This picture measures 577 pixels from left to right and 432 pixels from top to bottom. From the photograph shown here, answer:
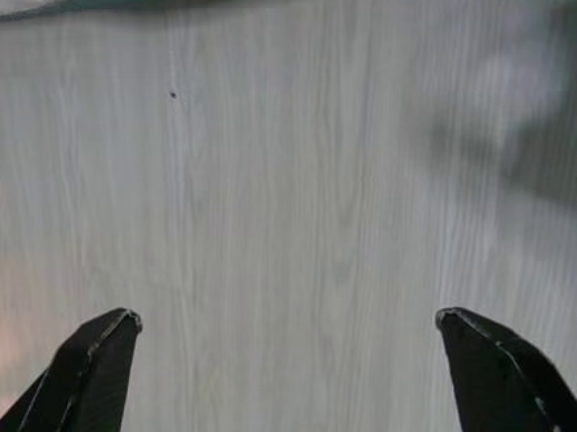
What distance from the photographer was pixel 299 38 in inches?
19.31

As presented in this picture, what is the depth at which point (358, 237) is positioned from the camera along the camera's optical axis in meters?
0.503

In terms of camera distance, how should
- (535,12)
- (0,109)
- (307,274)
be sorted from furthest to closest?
1. (0,109)
2. (307,274)
3. (535,12)

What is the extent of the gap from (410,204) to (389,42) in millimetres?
137

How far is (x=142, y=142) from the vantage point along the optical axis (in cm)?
60.0

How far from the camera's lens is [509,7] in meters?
0.411

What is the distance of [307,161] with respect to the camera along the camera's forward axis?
1.673 feet

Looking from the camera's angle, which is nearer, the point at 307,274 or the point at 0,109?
the point at 307,274

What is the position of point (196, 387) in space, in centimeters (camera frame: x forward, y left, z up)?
(62.9, 11.0, -20.6)

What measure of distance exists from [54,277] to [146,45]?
1.146 ft

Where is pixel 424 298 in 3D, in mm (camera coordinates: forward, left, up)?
(482, -121, -74)

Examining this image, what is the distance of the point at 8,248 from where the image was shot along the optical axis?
754 millimetres

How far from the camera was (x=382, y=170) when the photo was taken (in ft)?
1.572

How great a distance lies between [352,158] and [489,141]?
11.5 centimetres

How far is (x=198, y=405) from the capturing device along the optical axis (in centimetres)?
63.1

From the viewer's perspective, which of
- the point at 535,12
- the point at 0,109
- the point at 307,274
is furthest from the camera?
the point at 0,109

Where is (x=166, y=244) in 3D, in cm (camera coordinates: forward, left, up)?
(61.3, 14.1, -3.3)

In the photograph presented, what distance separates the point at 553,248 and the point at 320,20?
0.270 m

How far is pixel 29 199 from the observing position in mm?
724

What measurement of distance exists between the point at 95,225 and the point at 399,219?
1.268 ft

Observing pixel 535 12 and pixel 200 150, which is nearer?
pixel 535 12

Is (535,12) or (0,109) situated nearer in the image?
(535,12)

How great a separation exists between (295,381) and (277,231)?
163 millimetres
